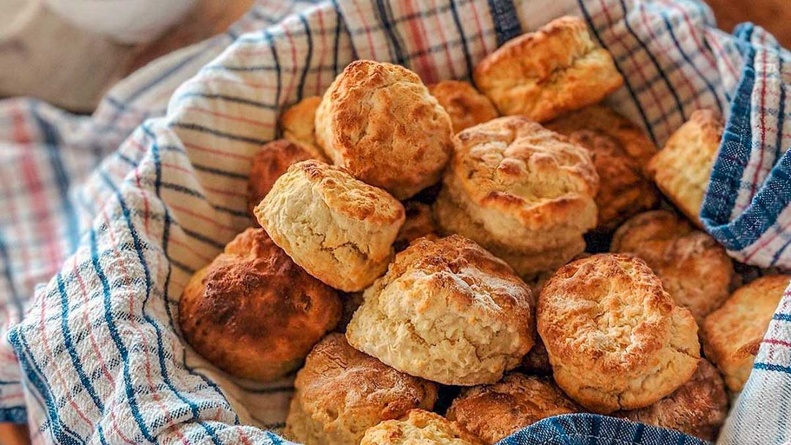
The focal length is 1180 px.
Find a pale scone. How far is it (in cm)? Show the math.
Pixel: (446, 314)
Edges: (354, 313), (531, 318)
Span in the image = √((531 − 354)² + (318 − 313)²) = 177 px
Actual span ≈ 6.2 cm
Distance = focal length × actual span ÷ span in the image = 1180 × 6.2 ÷ 177 = 41.3 cm
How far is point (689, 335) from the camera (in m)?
0.411
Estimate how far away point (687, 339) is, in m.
0.410
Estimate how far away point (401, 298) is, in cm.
41.2
